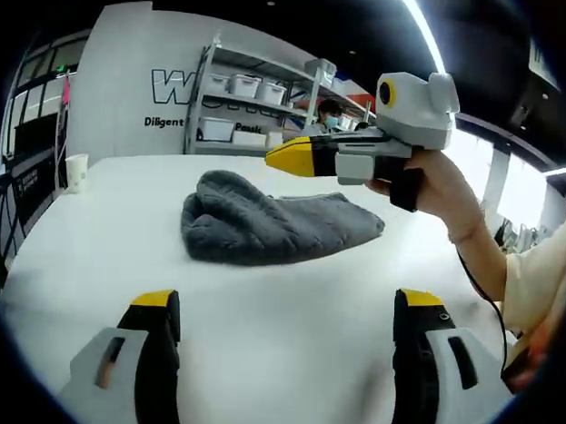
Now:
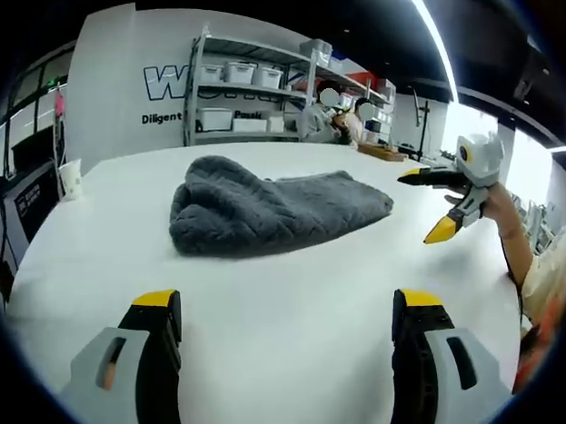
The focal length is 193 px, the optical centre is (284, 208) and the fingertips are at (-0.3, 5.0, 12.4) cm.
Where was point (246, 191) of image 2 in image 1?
[254, 206]
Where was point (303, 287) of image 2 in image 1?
[305, 295]
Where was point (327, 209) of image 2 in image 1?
[325, 228]
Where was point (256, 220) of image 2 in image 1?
[264, 233]
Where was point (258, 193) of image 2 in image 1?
[265, 209]
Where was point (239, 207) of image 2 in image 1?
[248, 220]
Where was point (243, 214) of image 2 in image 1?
[252, 227]
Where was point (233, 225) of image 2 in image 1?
[243, 237]
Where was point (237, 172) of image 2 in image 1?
[246, 188]
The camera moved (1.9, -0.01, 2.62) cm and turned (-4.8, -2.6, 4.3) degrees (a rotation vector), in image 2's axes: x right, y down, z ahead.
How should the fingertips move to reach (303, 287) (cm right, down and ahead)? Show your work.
Same point in image 1: (305, 295)
Lens distortion: small
Corrected for the turn = (305, 295) rotated by (4.8, 2.6, -4.3) degrees = (319, 275)
Disparity in x = 319 - 303 = 16 px
Pixels from centre = 319 - 284 = 35 px
Depth = (focal length * move right - pixels from centre * move ahead) / disparity = (193 * 1.9 - 35 * 2.62) / 16 = (366.7 - 91.7) / 16 = 275 / 16 = 17.2 cm
Right of the camera ~ 1.8 cm
Down from the camera ~ 7.6 cm
From the fingertips = (right, down, depth) - fingertips = (1.8, 7.6, 17.2) - (-0.3, 5.0, 12.4) = (2.1, 2.6, 4.8) cm
Between the fingers? no
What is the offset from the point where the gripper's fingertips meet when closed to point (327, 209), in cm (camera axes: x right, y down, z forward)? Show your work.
Same point in image 1: (325, 228)
Lens distortion: small
Corrected for the turn = (325, 228) rotated by (4.8, 2.6, -4.3) degrees = (335, 208)
Disparity in x = 335 - 327 = 8 px, too small to triangulate
Estimated depth ~ 27.4 cm
Right of the camera = (x - centre x) * depth / focal length = (327 - 284) * 27.4 / 193 = 6.1 cm
Down from the camera = (y - centre y) * depth / focal length = (209 - 208) * 27.4 / 193 = 0.1 cm
From the fingertips = (right, down, depth) - fingertips = (6.1, 0.1, 27.4) - (-0.3, 5.0, 12.4) = (6.4, -4.9, 15.0) cm
Between the fingers? no
